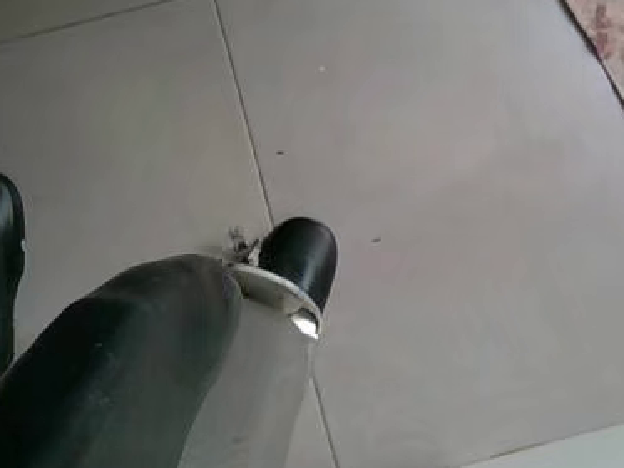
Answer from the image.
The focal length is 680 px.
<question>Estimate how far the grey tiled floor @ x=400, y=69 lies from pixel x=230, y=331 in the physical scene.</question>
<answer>distance from pixel x=230, y=331 to the grey tiled floor @ x=400, y=69 is roughly 22.1 inches</answer>
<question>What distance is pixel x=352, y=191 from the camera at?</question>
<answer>From where the picture was taken, pixel x=352, y=191 is about 25.4 inches away.</answer>
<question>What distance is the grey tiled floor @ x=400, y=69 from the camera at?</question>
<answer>In camera coordinates, the grey tiled floor @ x=400, y=69 has a depth of 25.0 inches.</answer>
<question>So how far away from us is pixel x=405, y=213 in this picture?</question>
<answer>From the lens, pixel x=405, y=213 is about 25.2 inches away.</answer>
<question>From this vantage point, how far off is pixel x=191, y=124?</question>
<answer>The depth of pixel x=191, y=124 is 25.8 inches.</answer>
